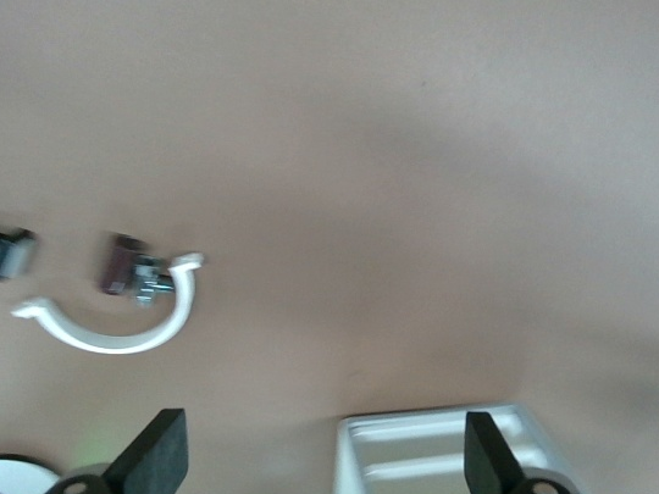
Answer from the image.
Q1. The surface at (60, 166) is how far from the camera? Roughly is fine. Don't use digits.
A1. forty-eight centimetres

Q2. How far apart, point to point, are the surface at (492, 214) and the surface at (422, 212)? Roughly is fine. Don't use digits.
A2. nine centimetres

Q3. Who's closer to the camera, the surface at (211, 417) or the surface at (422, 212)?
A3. the surface at (422, 212)

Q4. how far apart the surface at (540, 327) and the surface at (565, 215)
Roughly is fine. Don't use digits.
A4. eighteen centimetres

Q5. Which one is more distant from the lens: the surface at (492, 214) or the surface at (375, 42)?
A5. the surface at (492, 214)

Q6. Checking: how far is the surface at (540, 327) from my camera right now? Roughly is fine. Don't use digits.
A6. sixty-six centimetres

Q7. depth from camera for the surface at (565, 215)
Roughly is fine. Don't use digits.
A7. fifty-nine centimetres

